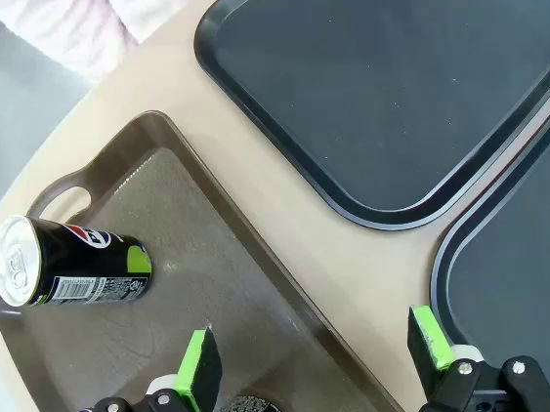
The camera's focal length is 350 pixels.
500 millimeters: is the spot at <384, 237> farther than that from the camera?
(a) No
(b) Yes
(a) No
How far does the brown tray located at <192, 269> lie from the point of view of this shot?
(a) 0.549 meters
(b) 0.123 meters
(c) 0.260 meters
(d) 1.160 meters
(c) 0.260 meters
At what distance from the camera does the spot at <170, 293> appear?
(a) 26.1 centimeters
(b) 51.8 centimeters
(a) 26.1 centimeters
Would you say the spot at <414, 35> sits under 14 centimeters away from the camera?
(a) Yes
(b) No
(b) No
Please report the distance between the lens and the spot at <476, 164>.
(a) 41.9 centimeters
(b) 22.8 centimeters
(b) 22.8 centimeters
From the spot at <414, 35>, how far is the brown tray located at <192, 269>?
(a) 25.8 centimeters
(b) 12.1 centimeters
(a) 25.8 centimeters
